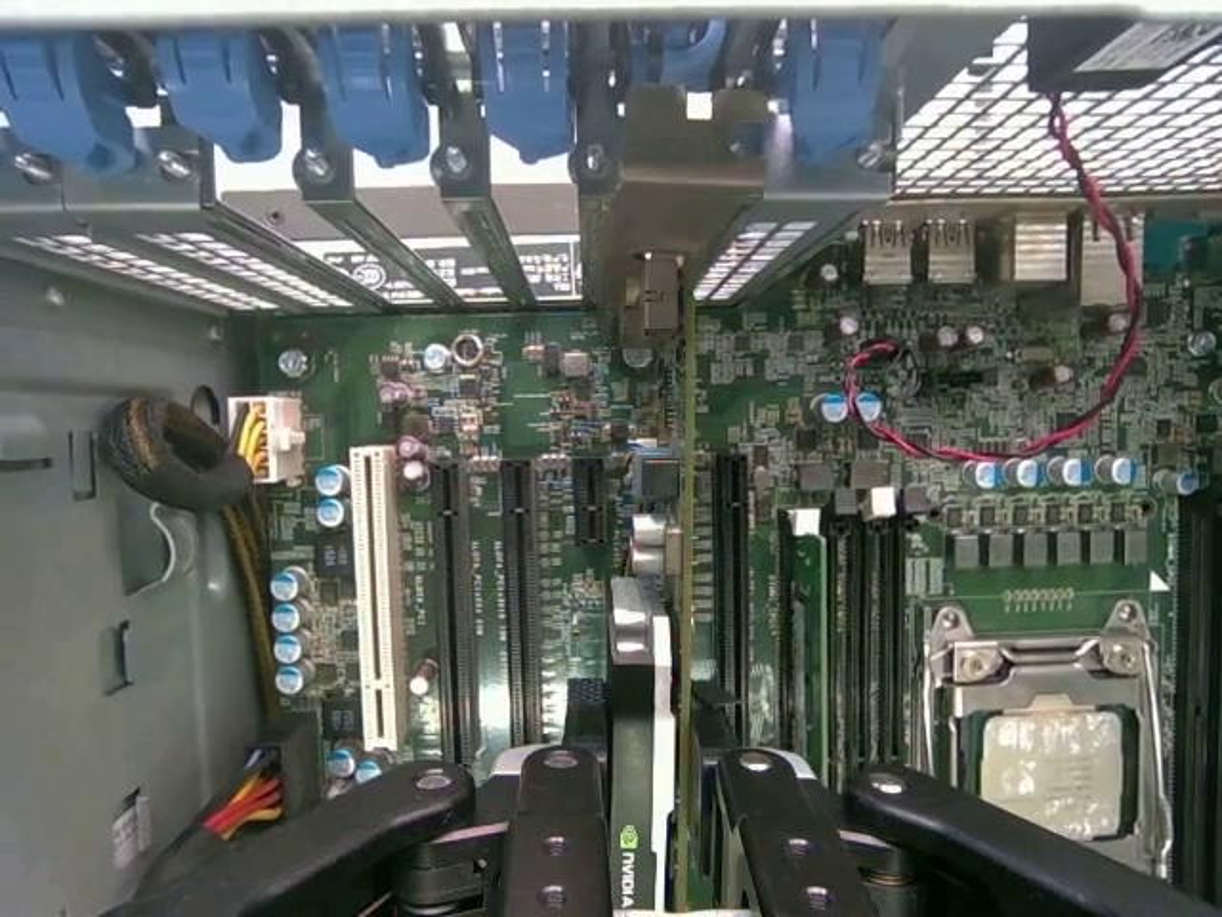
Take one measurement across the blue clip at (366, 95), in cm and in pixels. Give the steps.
Physical size ≈ 1.2 cm
Edges: (328, 104), (418, 85)
Size in pixels = √((418 - 328)² + (104 - 85)²) = 92 px
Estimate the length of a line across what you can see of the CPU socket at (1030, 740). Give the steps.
Physical size ≈ 7.5 cm
Edges: (917, 743), (1161, 738)
Size in pixels = √((1161 - 917)² + (743 - 738)²) = 244 px
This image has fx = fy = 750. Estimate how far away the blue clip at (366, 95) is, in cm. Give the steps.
Distance = focal length · physical size / size in pixels = 750 · 1.2 / 92 = 9.8 cm
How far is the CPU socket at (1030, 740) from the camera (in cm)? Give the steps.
Distance = focal length · physical size / size in pixels = 750 · 7.5 / 244 = 23.1 cm
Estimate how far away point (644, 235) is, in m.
0.133
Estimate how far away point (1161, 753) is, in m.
0.228
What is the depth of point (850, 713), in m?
0.226
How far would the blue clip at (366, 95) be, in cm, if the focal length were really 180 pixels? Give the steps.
Distance = focal length · physical size / size in pixels = 180 · 1.2 / 92 = 2.3 cm
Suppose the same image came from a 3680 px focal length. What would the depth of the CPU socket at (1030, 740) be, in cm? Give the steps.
Distance = focal length · physical size / size in pixels = 3680 · 7.5 / 244 = 113.1 cm
